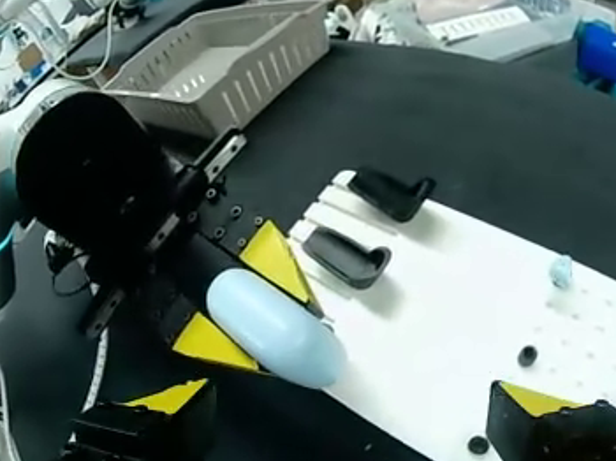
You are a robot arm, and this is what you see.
Query: Give an estimate of the overall length of the case at (x=278, y=326). In inches, please.
Result: about 2.1 inches
